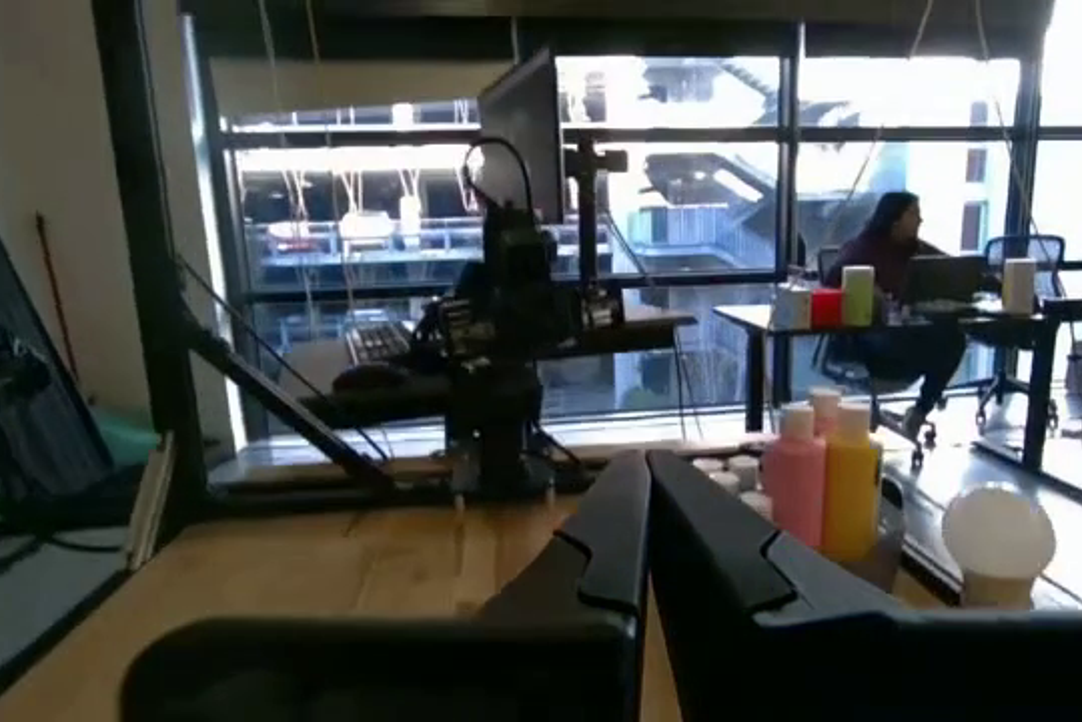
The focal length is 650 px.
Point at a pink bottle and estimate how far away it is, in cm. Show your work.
Pixel: (792, 474)
Endpoints: (762, 477), (824, 477)
Apparent span = 824 - 762 = 62 px
Physical span ≈ 4.8 cm
Depth = focal length · physical span / apparent span = 650 · 4.8 / 62 = 50.3 cm
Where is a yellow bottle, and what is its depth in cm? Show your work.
Pixel: (850, 518)
Endpoints: (827, 481), (879, 483)
Apparent span = √((879 - 827)² + (483 - 481)²) = 52 px
Physical span ≈ 4.3 cm
Depth = focal length · physical span / apparent span = 650 · 4.3 / 52 = 53.8 cm
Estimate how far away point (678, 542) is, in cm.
8.3
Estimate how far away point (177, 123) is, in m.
3.079
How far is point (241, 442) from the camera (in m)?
3.437
